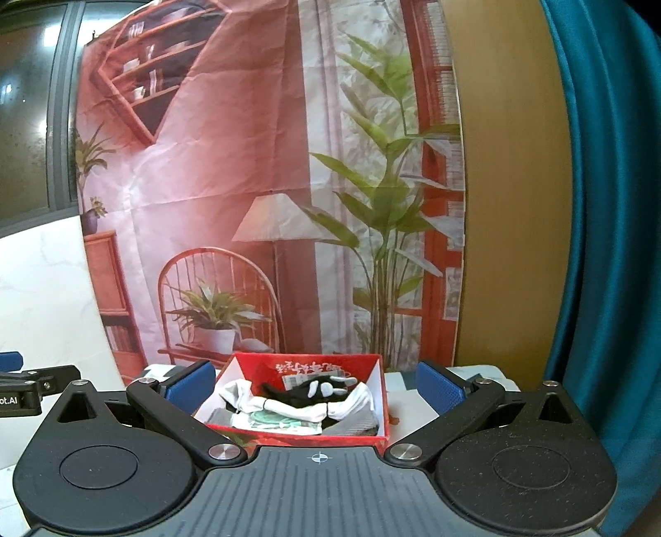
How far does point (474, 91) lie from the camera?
1.888 ft

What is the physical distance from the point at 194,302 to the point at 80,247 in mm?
665

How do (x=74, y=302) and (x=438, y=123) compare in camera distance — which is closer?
(x=438, y=123)

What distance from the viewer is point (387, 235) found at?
2.482 ft

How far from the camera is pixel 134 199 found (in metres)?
0.814

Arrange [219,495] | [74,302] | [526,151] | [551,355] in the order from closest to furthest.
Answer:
[219,495] → [526,151] → [551,355] → [74,302]

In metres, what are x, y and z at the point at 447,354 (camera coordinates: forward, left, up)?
(0.826, -0.376, -0.189)

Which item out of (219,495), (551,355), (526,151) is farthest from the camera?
(551,355)

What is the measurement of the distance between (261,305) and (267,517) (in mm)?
840

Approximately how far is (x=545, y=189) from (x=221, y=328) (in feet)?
3.144

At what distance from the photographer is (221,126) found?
2.345 ft

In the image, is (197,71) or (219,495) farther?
(197,71)

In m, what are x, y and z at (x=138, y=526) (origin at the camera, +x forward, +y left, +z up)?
(0.032, 0.029, -0.038)

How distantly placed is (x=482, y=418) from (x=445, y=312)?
788mm

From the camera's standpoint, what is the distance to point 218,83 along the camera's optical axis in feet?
2.201

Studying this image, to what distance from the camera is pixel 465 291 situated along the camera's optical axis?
0.767m

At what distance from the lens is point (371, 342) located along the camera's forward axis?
2.819 feet

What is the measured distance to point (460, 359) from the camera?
82.3 cm

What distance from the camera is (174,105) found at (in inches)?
27.76

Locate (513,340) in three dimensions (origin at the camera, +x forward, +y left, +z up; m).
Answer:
(0.693, -0.520, -0.138)

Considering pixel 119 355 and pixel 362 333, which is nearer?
pixel 362 333

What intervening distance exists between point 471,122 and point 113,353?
1.428m

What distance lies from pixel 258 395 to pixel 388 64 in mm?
854
